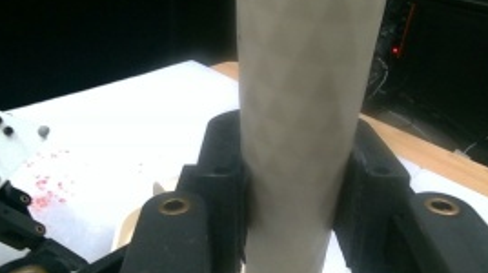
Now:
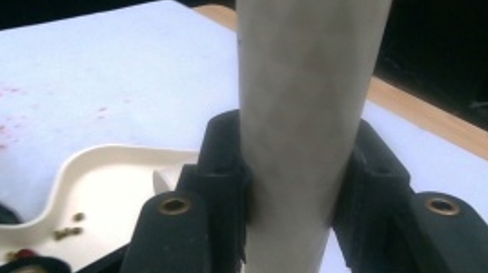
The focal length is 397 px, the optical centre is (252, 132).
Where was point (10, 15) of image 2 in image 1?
[46, 76]
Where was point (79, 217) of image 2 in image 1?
hidden
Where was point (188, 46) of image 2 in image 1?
[210, 103]
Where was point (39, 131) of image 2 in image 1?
[90, 186]
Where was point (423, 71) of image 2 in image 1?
[437, 105]
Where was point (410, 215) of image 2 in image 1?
on the gripper
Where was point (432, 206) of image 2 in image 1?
on the gripper
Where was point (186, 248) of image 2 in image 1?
on the gripper
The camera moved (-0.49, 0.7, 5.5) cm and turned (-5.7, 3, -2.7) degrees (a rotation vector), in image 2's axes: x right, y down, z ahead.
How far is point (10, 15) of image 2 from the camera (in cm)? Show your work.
Match in image 1: (46, 76)
Lens distortion: small
Corrected for the turn = (46, 76) rotated by (5.7, -3, 2.7) degrees = (18, 22)
Parallax in x = 18 - 10 = 8 px, too small to triangulate
Depth ≈ 110.3 cm
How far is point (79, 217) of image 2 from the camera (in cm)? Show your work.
Match in image 1: hidden, so can't triangulate
Depth ≈ 24.6 cm
